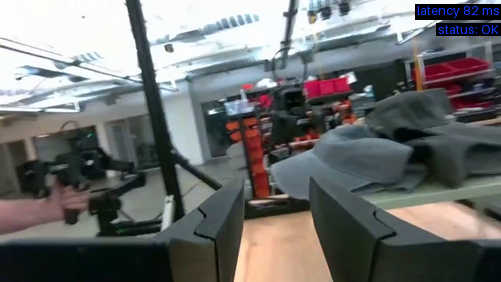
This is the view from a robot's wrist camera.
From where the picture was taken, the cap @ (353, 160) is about 35.6 cm away.
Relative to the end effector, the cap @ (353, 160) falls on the right.
